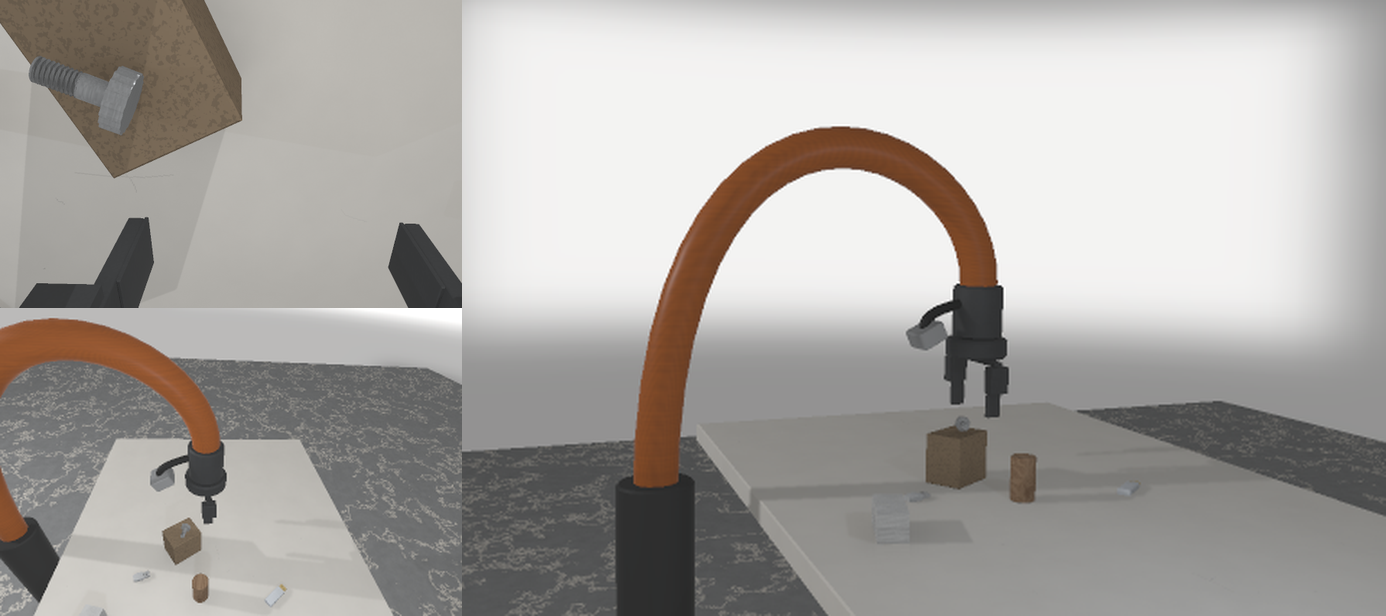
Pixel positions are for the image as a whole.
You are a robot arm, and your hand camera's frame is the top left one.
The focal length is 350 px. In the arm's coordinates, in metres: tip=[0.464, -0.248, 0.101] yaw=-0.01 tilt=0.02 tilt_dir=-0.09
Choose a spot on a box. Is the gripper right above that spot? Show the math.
Box: pixel (134, 38)
Going straight down, the gripper lands at: (260, 148)
Gap right in the image ≈ -0.044 m
Gap up in the image ≈ 0.065 m
Image right, in the arm's axes = (cos(yaw), sin(yaw)) = (cos(-0.01), sin(-0.01)) = (1.000, -0.010)
Image up, in the arm's axes = (-sin(yaw), cos(yaw)) = (0.010, 1.000)
Move = gap right × image right + gap up × image up = -0.044 × (1.000, -0.010) + 0.065 × (0.010, 1.000) = (-0.043, 0.065) m
Goal = tip + move = (0.464, -0.248) + (-0.043, 0.065) = (0.421, -0.183) m
Distance to move = √((-0.043)² + 0.065²) = 0.078 m
Lined up (within 0.02 m)? 0.078 ≥ 0.02, so no
